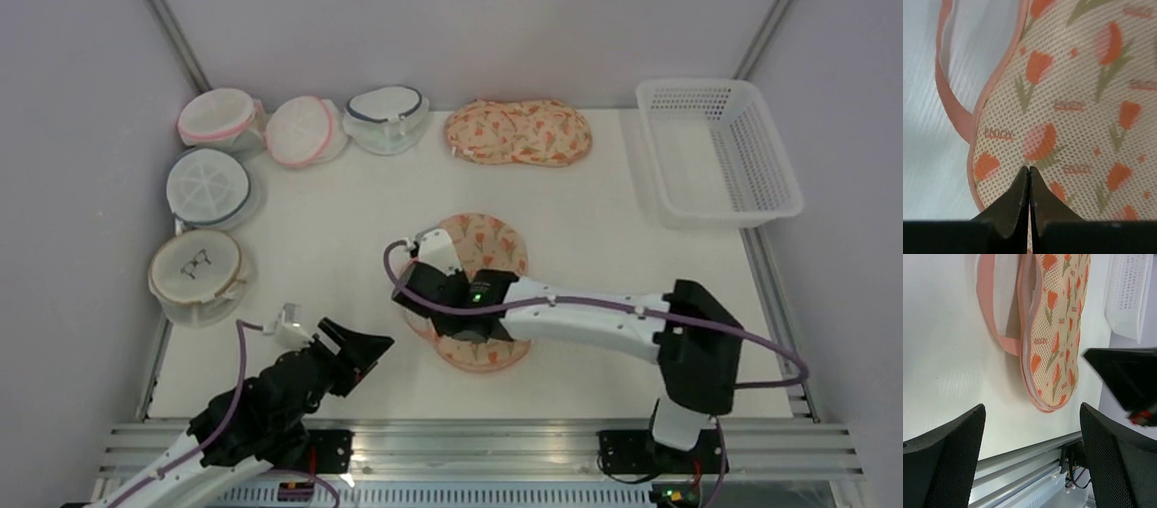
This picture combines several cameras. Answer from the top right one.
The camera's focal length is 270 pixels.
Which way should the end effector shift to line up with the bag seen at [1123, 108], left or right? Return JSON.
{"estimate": "right"}

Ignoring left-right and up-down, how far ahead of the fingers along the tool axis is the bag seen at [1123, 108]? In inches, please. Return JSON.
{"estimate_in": 2.4}

